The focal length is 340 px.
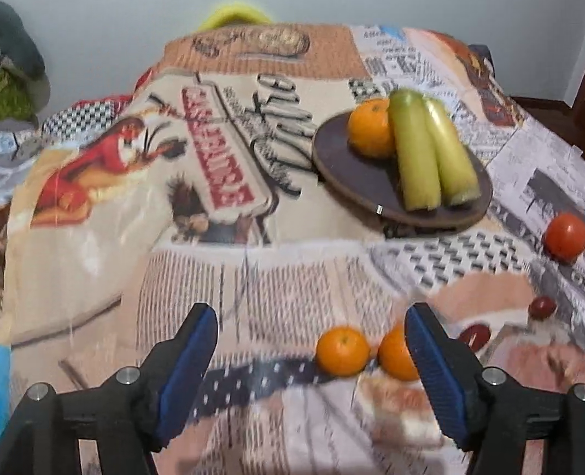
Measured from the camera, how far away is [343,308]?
23.6 cm

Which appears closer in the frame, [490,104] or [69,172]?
[69,172]

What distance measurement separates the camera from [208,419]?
7.35 inches

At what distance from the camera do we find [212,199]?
0.960ft

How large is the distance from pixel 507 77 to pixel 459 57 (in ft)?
4.611

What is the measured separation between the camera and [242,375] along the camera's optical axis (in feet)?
0.656

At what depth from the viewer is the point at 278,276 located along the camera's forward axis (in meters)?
0.257

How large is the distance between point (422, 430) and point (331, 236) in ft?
0.558

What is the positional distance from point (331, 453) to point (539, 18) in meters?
2.092

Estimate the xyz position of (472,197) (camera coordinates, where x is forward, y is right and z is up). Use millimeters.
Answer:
(272, 162, 35)

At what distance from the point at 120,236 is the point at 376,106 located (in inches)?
10.76

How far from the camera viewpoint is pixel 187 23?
43.20 inches

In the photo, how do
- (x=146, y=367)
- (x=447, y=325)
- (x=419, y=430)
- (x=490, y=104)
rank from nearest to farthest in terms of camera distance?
1. (x=146, y=367)
2. (x=419, y=430)
3. (x=447, y=325)
4. (x=490, y=104)

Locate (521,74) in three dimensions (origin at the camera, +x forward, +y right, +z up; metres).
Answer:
(1.452, 1.327, 0.941)

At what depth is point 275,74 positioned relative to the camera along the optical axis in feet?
1.586

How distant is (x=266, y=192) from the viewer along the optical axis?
0.304m

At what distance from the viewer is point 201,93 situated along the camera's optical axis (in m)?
0.435

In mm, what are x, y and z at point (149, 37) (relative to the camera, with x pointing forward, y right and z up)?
(1103, -597, 800)

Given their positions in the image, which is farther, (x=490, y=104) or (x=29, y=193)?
(x=490, y=104)

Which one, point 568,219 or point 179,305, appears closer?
point 179,305

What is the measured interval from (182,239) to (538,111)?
7.385ft

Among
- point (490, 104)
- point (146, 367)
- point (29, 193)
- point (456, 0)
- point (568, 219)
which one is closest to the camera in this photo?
point (146, 367)

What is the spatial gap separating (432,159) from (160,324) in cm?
25.5
